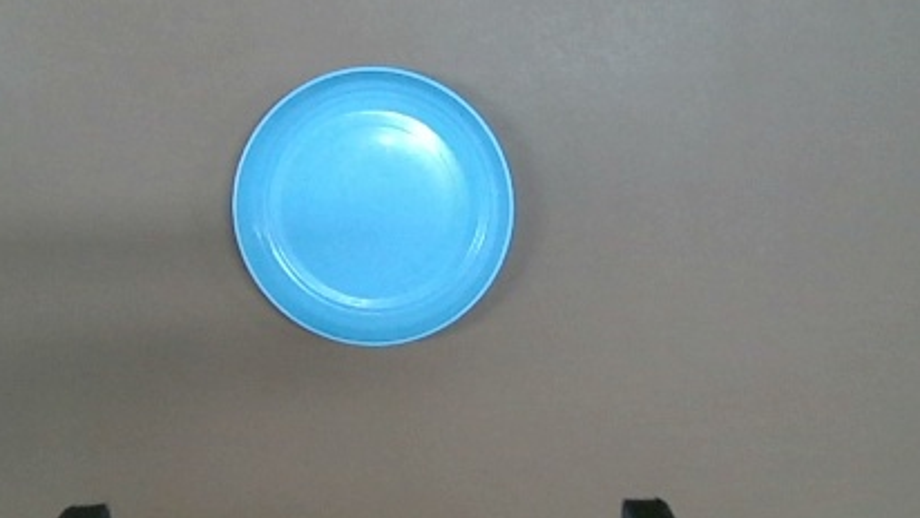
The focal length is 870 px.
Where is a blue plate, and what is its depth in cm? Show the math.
Position in the image: (371, 206)
Edges: (233, 206), (514, 206)
Size in pixels = 514 - 233 = 281 px
Real size ≈ 19.8 cm
Depth = focal length · real size / size in pixels = 870 · 19.8 / 281 = 61.3 cm
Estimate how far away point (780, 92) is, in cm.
62.0
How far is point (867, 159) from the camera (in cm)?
62.4
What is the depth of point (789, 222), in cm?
62.9
